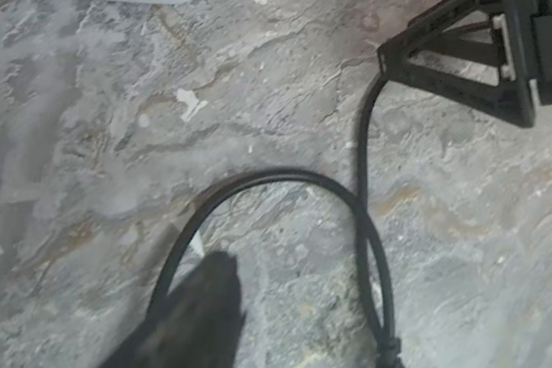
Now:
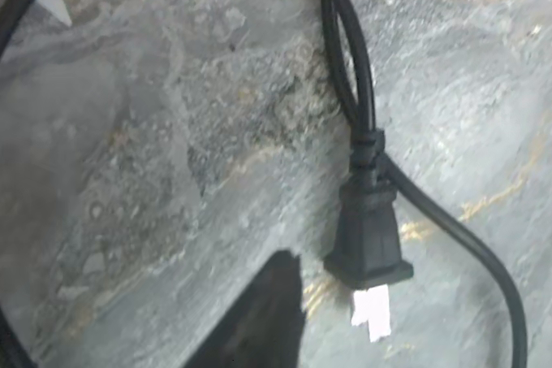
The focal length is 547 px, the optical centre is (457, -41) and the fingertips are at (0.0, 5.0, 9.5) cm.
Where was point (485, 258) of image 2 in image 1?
out of view
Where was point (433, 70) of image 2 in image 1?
[428, 292]
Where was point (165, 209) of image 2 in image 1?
out of view
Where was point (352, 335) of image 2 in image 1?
out of view
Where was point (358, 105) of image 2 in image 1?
[382, 318]
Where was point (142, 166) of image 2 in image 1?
[236, 366]
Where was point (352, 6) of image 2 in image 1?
[380, 241]
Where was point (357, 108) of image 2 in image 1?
[381, 321]
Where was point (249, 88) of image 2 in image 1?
[307, 305]
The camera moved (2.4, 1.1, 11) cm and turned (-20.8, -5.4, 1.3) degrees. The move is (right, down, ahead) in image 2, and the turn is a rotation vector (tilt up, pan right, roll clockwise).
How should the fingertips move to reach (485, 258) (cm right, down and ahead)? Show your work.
Match in image 1: out of view, so can't triangulate
Depth by eye ≈ 17.4 cm
Right of the camera ≈ 0.9 cm
Down from the camera ≈ 8.9 cm
From the fingertips = (right, down, depth) − fingertips = (0.9, 8.9, 17.4) − (0.0, 5.0, 9.5) = (0.9, 3.9, 7.9) cm
Between the fingers? no
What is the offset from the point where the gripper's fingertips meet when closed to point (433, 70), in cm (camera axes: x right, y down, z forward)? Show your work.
Match in image 1: (428, 292)
Lens distortion: small
Without the rotation = (428, 292) rotated by (20.8, 5.4, -1.3) degrees = (485, 61)
Disparity in x = 485 − 433 = 52 px
Pixels from centre = 485 − 457 = 28 px
Depth = (focal length × move right − pixels from centre × move ahead) / disparity = (547 × 2.4 − 28 × 11) / 52 = (1312.8 − 308) / 52 = 1004.8 / 52 = 19.3 cm
Right of the camera ≈ -0.9 cm
Down from the camera ≈ 3.6 cm
From the fingertips = (right, down, depth) − fingertips = (-0.9, 3.6, 19.3) − (0.0, 5.0, 9.5) = (-0.9, -1.4, 9.8) cm
Between the fingers? no
